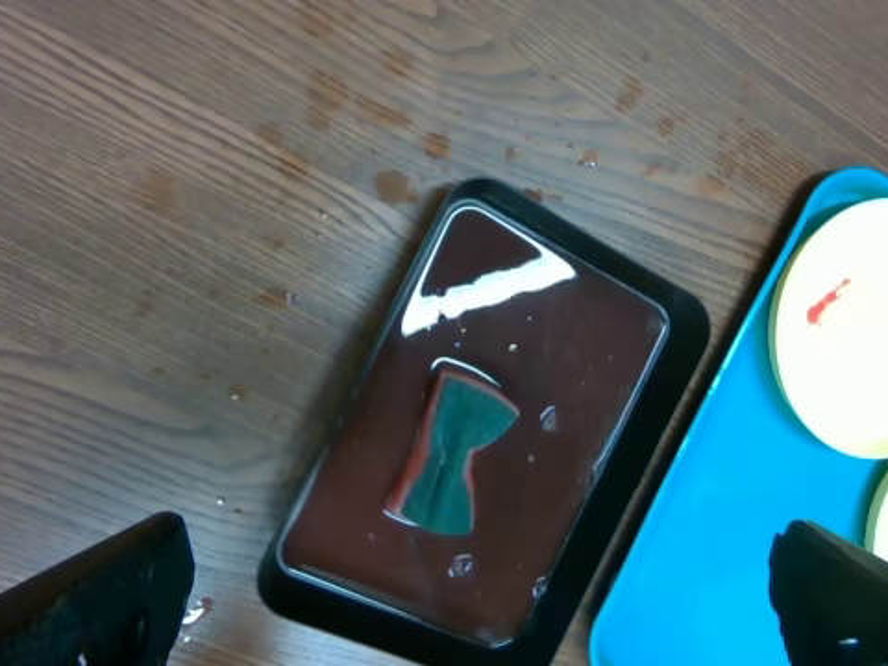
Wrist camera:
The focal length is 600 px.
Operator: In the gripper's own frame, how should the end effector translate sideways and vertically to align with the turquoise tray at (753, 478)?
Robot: Go 19.6 cm right and 21.2 cm down.
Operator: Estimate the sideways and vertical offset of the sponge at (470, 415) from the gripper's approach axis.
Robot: It's 0.8 cm left and 14.0 cm down in the gripper's frame.
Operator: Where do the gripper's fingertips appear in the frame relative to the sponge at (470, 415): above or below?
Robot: In the frame, the gripper's fingertips are below the sponge at (470, 415).
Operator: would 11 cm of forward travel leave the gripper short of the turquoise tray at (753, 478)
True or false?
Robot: true
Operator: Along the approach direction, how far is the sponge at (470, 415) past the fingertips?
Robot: Estimated 24.7 cm.
